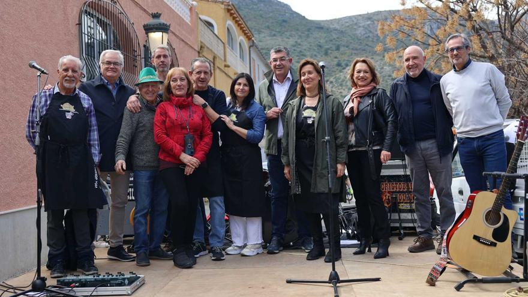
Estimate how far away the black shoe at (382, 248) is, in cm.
598.4
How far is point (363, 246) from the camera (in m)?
6.254
